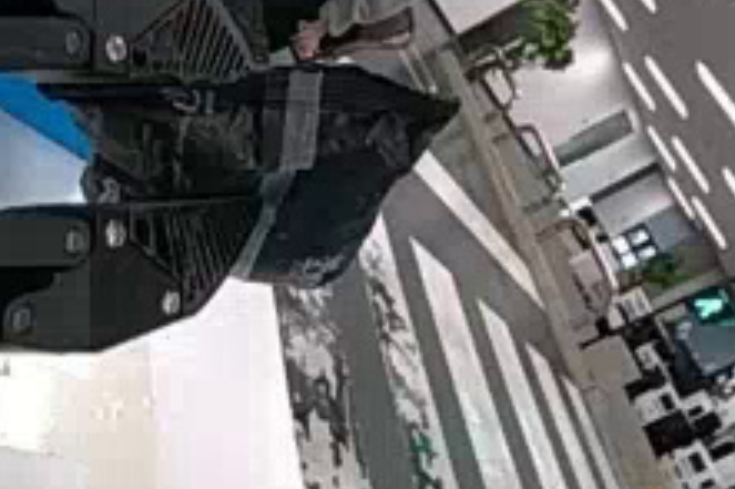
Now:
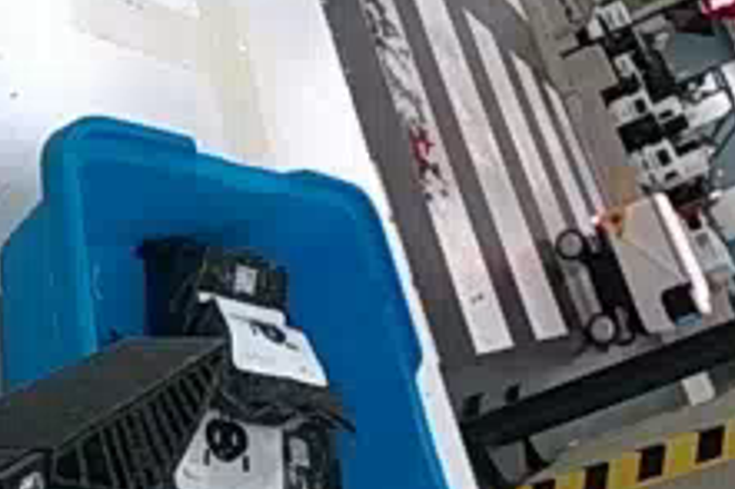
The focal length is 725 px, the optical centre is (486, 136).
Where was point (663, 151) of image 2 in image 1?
[696, 455]
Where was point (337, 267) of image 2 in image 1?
out of view
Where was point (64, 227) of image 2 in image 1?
out of view
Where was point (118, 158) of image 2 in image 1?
out of view
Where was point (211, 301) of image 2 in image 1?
out of view
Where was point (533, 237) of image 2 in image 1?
out of view
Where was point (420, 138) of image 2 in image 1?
[423, 447]
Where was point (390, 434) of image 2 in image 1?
out of view
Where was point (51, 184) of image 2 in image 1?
out of view
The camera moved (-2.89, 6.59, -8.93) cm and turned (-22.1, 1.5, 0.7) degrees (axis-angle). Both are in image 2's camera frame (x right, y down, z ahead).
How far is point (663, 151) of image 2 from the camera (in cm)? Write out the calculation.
Match in image 1: (696, 455)
Lens distortion: small
Without the rotation = (696, 455) rotated by (22.1, -1.5, -0.7) degrees = (661, 154)
Disparity in y = 154 - 151 = 3 px, too small to triangulate
Estimated depth: about 973.3 cm
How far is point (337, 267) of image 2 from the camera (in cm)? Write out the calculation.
Match in image 1: out of view, so can't triangulate
Estimated depth: about 46.2 cm
